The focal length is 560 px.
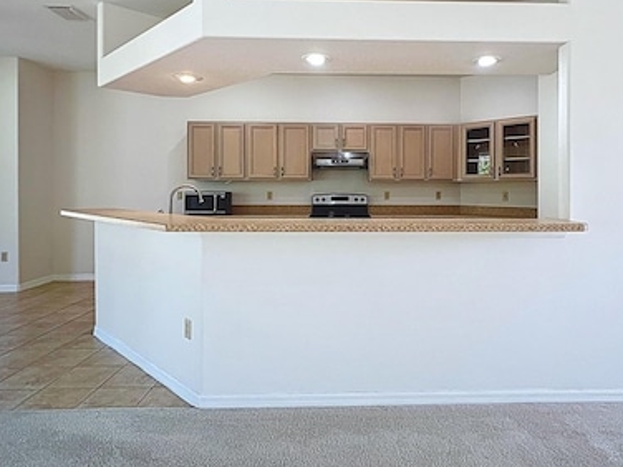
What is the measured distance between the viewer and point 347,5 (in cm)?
294

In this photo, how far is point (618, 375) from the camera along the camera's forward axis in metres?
3.10

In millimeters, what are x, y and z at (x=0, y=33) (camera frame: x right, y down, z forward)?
(-2892, -1882, 5378)

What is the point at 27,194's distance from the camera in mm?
6701

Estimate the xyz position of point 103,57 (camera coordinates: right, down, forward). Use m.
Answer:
(-1.58, -1.36, 4.34)

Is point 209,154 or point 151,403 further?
point 209,154

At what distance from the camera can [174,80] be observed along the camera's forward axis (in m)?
4.15

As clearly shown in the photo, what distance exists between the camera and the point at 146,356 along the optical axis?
12.8ft

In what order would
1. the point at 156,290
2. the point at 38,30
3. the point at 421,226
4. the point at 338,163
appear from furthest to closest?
the point at 338,163
the point at 38,30
the point at 156,290
the point at 421,226

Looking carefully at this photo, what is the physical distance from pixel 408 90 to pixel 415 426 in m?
4.51

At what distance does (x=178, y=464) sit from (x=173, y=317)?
3.75 feet

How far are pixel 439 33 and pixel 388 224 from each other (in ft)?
3.51

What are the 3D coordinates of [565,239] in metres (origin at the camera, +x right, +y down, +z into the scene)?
(1.43, 0.03, 3.06)

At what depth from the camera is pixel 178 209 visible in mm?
6926

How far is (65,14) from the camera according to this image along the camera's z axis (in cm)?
470

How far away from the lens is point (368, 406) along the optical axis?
10.3 feet

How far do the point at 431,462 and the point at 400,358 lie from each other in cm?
74

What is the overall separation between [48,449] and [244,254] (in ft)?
4.18

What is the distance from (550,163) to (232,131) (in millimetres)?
3589

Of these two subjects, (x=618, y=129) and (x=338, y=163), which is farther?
(x=338, y=163)

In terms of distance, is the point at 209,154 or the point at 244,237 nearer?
the point at 244,237

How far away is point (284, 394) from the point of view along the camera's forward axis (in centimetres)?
320

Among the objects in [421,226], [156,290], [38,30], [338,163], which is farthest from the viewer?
[338,163]
